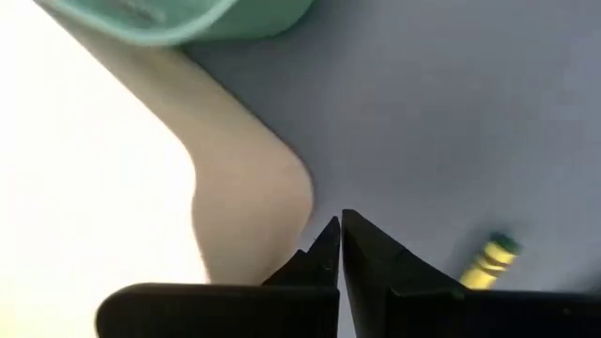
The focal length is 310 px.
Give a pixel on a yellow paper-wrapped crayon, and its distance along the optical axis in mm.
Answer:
(489, 261), 111 mm

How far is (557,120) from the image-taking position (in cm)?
9.9

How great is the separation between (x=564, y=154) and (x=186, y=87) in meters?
0.130

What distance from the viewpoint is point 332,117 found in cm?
12.0

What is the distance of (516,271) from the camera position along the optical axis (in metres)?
0.116

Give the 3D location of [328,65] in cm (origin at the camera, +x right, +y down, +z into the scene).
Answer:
(0.9, -4.1, 11.5)

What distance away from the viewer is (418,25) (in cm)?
10.3

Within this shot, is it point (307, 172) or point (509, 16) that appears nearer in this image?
point (509, 16)

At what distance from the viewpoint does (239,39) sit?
0.401 feet

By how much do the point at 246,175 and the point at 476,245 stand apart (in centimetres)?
9.2

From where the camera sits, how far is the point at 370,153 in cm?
12.0

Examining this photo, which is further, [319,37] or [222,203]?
[319,37]

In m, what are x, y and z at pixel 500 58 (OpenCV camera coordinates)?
(0.065, -0.037, 0.099)

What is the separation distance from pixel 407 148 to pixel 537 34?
2.08 inches

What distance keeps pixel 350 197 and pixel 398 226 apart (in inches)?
0.89

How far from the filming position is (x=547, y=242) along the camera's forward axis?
11.0 centimetres

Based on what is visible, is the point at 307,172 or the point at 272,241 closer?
the point at 272,241

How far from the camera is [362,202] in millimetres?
126
